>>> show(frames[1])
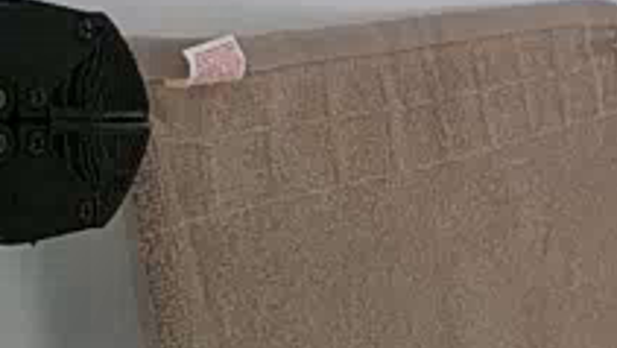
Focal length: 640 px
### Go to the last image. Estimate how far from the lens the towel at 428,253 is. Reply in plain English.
The depth is 31 centimeters.

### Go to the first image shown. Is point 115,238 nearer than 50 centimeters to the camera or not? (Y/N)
Y

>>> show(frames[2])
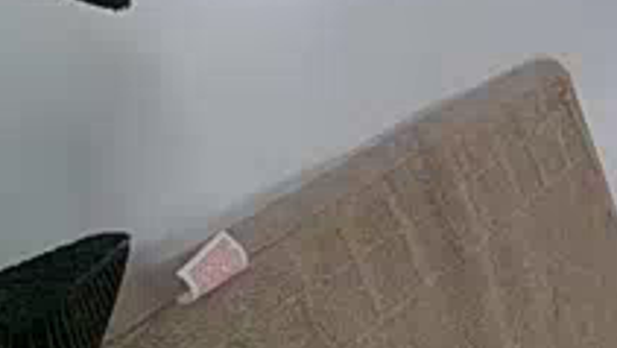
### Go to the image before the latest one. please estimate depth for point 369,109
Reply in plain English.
The depth is 29 centimeters.

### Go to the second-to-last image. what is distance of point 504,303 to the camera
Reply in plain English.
Roughly 34 centimeters.

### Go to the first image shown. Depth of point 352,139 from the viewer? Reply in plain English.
Depth: 29 centimeters.

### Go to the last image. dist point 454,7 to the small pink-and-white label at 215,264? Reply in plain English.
Best guess: 22 centimeters.

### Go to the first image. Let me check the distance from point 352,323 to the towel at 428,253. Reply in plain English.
That's roughly 5 centimeters.

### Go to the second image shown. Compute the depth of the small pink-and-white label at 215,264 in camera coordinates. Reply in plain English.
I'd estimate 25 centimeters.

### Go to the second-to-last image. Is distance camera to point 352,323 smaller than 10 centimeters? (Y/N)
N

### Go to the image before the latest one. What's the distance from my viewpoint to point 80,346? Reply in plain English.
About 26 centimeters from the camera.

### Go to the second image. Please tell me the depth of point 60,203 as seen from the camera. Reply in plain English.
Around 24 centimeters.

